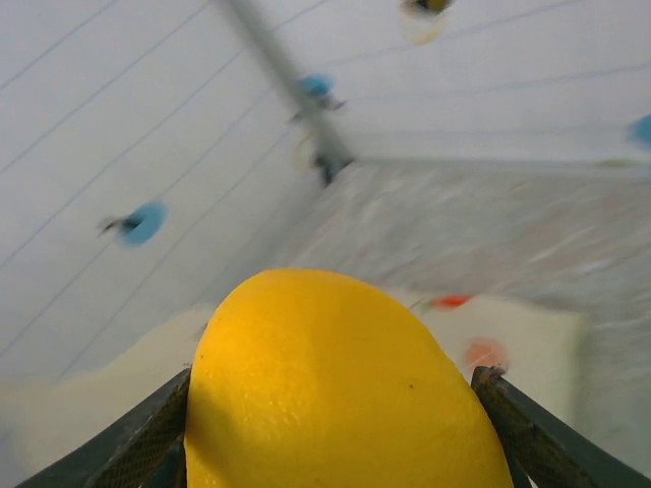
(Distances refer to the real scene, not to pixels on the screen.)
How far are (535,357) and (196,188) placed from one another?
1.897 feet

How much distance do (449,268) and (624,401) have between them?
0.729ft

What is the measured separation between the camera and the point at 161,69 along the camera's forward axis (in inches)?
24.83

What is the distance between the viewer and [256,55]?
2.356 feet

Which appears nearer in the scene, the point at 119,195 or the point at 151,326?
the point at 119,195

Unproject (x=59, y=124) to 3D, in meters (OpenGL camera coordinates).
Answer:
(-0.387, 0.172, -0.564)

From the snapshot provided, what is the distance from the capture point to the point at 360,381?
63 mm

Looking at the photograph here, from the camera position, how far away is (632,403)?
1.000 feet

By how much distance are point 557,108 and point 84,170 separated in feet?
2.15

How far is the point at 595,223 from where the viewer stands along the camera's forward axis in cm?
42.3

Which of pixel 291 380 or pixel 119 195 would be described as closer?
pixel 291 380

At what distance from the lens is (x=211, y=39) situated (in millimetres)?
667

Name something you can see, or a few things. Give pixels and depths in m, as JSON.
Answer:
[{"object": "orange fruit", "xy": [341, 398], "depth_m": 0.061}]

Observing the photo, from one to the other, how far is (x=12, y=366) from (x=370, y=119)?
69.1 cm

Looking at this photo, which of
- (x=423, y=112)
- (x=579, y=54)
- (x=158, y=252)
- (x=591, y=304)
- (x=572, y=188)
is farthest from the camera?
(x=158, y=252)

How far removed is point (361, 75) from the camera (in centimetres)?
64.3

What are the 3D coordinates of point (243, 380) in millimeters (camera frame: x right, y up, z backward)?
(-15, -23, -68)

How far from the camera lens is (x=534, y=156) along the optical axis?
1.804 ft
